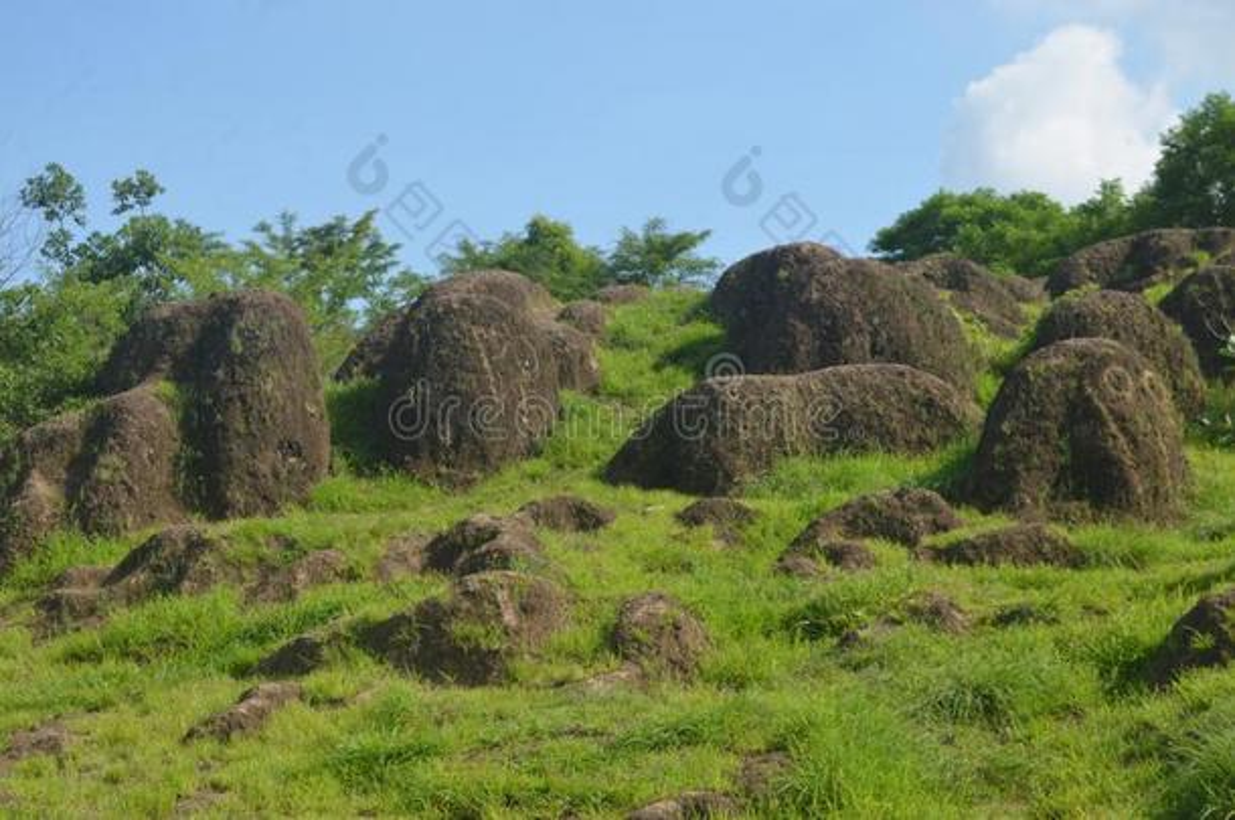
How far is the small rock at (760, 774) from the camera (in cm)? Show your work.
Edges: (738, 771), (789, 771)
Actual size ≈ 28.4 cm
Apparent size = 789 - 738 = 51 px
Focal length ≈ 1470 px
Depth = focal length * actual size / apparent size = 1470 * 28.4 / 51 = 818.6 cm
